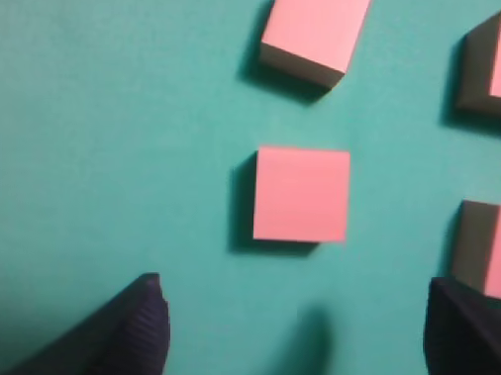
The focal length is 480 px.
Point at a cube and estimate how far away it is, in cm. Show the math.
Location: (320, 8)
Opposite edges: (273, 8), (357, 39)
Size in pixels = √((357 - 273)² + (39 - 8)²) = 90 px
Real size ≈ 3.0 cm
Depth = focal length × real size / size in pixels = 480 × 3.0 / 90 = 16.0 cm
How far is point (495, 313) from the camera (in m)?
0.097
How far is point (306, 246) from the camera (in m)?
0.188
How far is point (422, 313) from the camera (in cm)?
19.1
